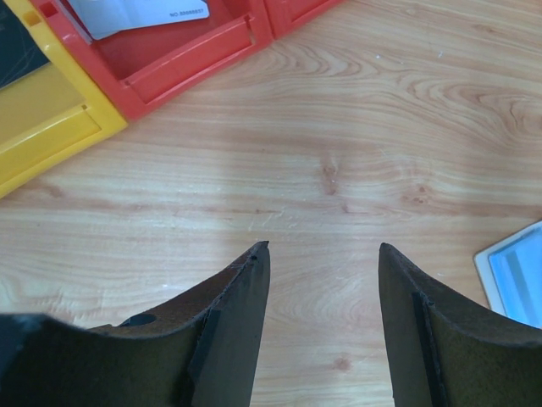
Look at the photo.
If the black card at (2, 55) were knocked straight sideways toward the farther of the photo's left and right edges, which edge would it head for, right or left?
right
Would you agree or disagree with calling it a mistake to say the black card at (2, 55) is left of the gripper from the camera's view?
disagree
